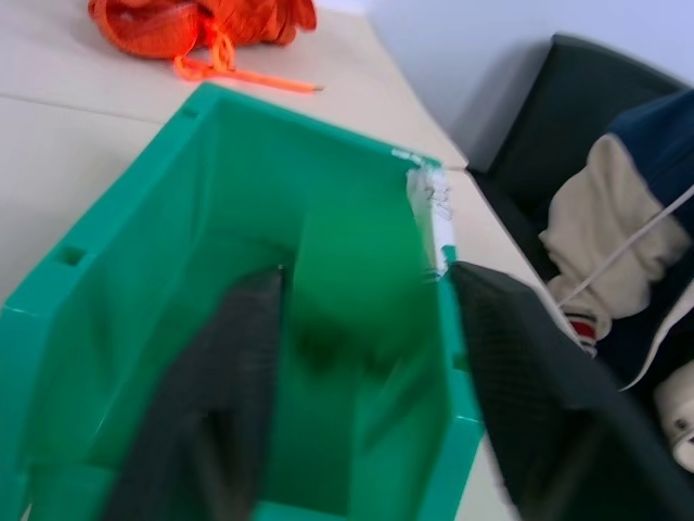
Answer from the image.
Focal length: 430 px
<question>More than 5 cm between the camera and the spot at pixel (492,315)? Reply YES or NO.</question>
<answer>YES</answer>
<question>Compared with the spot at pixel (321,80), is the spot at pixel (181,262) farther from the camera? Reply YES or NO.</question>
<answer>NO</answer>
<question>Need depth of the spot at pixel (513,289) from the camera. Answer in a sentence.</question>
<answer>The estimated depth of the spot at pixel (513,289) from the camera is 7.8 cm.</answer>
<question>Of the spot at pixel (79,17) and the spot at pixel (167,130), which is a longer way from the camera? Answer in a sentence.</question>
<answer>Out of the spot at pixel (79,17) and the spot at pixel (167,130), the one further from the camera is the spot at pixel (79,17).</answer>
